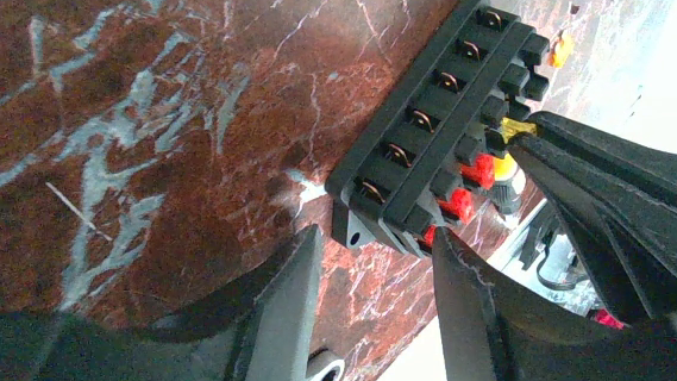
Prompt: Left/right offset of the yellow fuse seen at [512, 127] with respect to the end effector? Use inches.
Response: right: 2.1 in

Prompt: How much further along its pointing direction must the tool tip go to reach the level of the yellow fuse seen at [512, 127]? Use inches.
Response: 1.4 in

